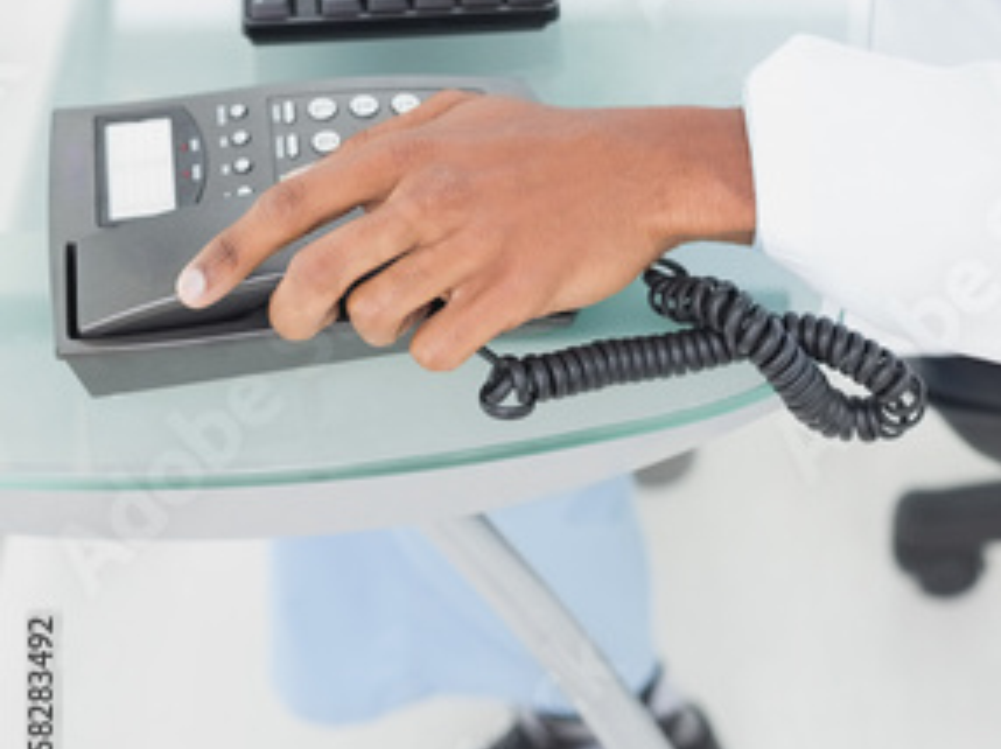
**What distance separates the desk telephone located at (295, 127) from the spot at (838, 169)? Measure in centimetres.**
25.6 centimetres

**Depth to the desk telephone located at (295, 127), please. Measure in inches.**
56.7 inches

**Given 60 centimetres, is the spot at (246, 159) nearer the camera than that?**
no

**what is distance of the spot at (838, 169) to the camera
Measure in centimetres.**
142.2 centimetres

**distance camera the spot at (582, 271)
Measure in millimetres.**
1395 millimetres

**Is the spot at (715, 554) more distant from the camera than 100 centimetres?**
yes

